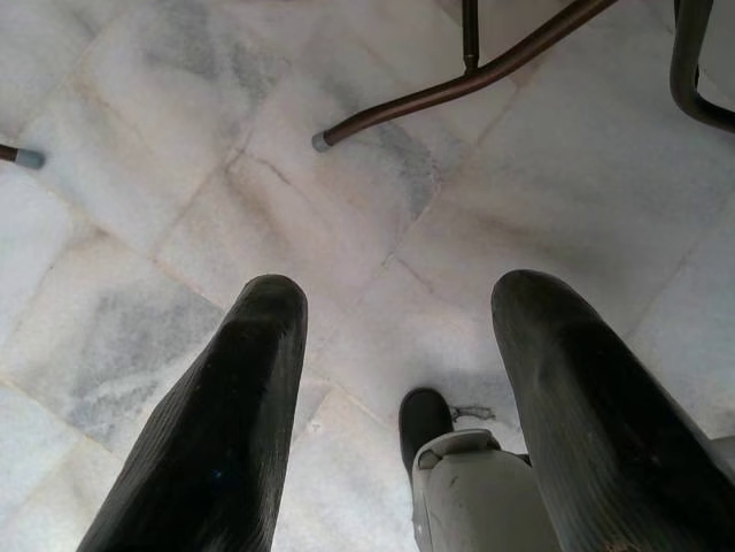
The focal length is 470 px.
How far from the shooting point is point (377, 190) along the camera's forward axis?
0.660 metres

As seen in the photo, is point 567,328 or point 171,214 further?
point 171,214

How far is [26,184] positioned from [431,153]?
58.6 cm

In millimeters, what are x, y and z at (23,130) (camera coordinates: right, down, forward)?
(-510, -212, 689)

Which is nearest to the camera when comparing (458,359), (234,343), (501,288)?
(234,343)

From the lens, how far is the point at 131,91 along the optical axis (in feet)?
2.263

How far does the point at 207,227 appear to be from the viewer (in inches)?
26.10

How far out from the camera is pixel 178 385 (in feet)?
0.214

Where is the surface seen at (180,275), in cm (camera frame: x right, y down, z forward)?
(-26.5, 0.1, 65.7)

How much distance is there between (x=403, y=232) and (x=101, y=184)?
44.0 centimetres

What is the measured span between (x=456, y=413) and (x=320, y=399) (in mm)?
182

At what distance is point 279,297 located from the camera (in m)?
0.088

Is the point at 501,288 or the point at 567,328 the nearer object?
the point at 567,328

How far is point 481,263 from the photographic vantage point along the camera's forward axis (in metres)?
0.644

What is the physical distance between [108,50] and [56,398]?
0.511m

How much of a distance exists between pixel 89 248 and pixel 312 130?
14.20 inches

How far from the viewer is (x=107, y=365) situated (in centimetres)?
65.0

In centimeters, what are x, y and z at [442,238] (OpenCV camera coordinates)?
(10.0, -5.0, 64.9)

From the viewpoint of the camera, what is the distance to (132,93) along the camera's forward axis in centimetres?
68.9

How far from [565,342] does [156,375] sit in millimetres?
670

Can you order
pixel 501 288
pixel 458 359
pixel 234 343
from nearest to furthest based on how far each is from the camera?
pixel 234 343 < pixel 501 288 < pixel 458 359

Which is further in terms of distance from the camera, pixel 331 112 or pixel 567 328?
pixel 331 112

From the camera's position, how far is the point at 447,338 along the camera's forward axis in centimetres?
63.5
